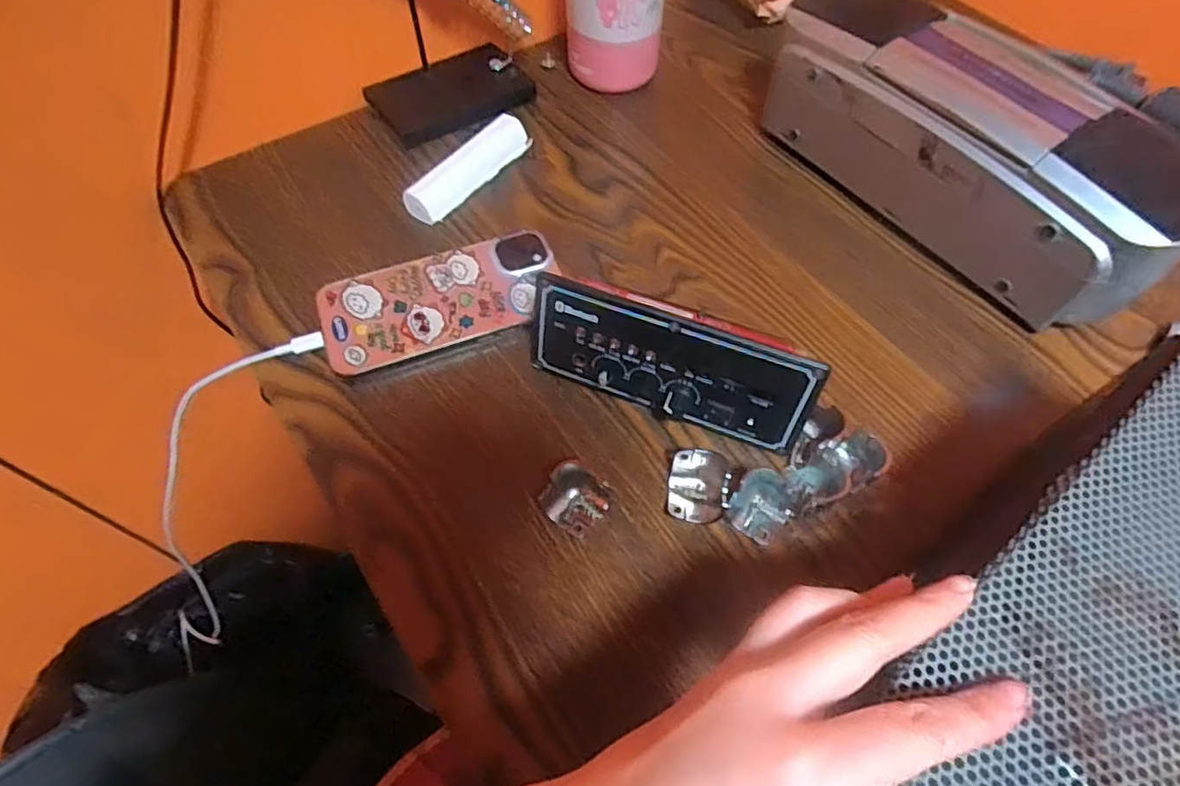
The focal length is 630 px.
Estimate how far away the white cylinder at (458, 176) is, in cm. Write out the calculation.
Edge pixels: (410, 215), (524, 125)
Real size across the view ≈ 10.0 cm
Size in pixels = √((524 - 410)² + (215 - 125)²) = 145 px
Distance from the camera = focal length · real size / size in pixels = 630 · 10.0 / 145 = 43.4 cm
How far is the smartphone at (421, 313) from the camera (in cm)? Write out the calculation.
Edge pixels: (321, 331), (553, 268)
Real size across the view ≈ 14.5 cm
Size in pixels = √((553 - 321)² + (331 - 268)²) = 240 px
Distance from the camera = focal length · real size / size in pixels = 630 · 14.5 / 240 = 38.1 cm
